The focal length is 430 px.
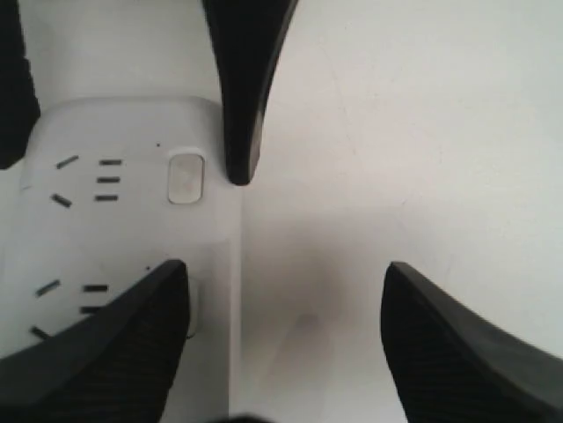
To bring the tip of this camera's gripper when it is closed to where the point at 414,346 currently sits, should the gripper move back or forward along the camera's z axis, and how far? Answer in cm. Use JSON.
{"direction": "back", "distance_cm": 2.3}

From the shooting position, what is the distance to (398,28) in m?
0.20

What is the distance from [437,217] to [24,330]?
0.484ft

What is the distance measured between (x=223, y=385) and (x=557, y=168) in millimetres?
153

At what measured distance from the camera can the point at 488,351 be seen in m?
0.07

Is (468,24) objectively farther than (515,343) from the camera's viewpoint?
Yes

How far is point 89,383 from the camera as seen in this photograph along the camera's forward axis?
0.205ft

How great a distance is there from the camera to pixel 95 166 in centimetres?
14.8

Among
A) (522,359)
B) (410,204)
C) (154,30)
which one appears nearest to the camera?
(522,359)

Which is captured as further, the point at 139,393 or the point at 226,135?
the point at 226,135

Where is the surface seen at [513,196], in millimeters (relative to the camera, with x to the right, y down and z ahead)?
(92, 1, 173)

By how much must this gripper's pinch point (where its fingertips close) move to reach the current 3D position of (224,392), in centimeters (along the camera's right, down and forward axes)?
(-1.8, 2.5, 0.9)

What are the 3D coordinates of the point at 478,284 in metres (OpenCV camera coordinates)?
(0.074, 0.034, 0.163)

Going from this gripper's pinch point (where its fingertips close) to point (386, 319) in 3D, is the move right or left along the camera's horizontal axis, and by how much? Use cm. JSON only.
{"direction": "right", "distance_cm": 2.7}

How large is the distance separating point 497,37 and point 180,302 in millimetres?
177

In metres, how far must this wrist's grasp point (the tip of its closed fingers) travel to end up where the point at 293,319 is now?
0.04

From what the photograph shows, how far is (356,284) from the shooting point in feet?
0.53

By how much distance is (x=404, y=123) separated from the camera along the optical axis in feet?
0.60

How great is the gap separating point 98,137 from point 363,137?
4.01 inches

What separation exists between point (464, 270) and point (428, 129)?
0.192ft

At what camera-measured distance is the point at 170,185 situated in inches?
5.75

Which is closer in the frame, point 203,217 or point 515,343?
point 515,343

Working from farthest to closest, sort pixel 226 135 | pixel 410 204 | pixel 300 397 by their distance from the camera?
pixel 410 204, pixel 300 397, pixel 226 135

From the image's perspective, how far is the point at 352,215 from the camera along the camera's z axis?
0.17 metres

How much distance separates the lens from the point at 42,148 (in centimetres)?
15.0

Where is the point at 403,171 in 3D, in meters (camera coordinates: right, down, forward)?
(0.050, -0.009, 0.176)

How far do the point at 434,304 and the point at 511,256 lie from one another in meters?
0.09
